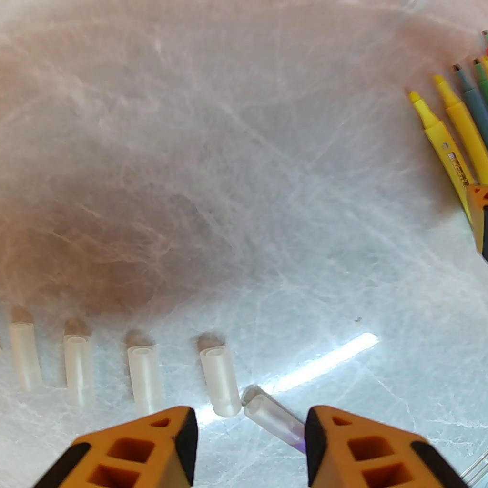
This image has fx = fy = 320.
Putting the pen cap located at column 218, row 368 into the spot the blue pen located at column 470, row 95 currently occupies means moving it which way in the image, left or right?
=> Right.
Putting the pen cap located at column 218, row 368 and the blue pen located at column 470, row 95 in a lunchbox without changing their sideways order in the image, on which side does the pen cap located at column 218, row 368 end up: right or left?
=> Left.
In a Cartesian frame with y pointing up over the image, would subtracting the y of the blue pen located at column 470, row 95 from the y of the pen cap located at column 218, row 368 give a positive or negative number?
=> Negative.
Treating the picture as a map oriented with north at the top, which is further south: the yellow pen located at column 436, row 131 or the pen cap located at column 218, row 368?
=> The pen cap.
